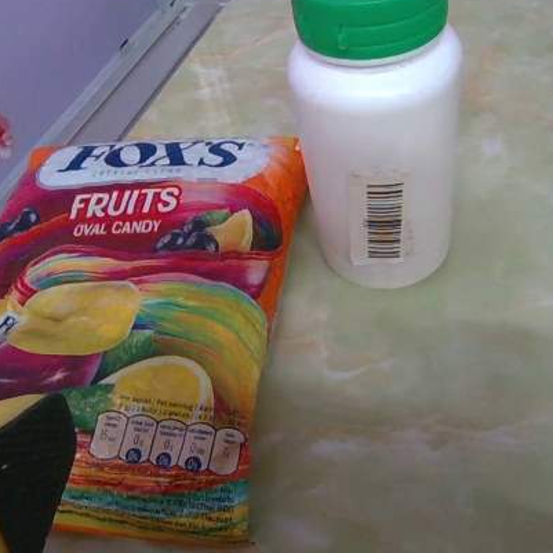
1. To reach the candy packet located at (119, 319) from the image centre, should the gripper move away from or towards the image's right edge?
away from
2. If you cut the photo vertically between the candy packet located at (119, 319) and the white bottle located at (377, 124), would the white bottle located at (377, 124) be on the right-hand piece?
yes
3. Suppose the image is mirrored top-to-bottom; is the white bottle located at (377, 124) then positioned lower in it than the candy packet located at (119, 319)?
yes
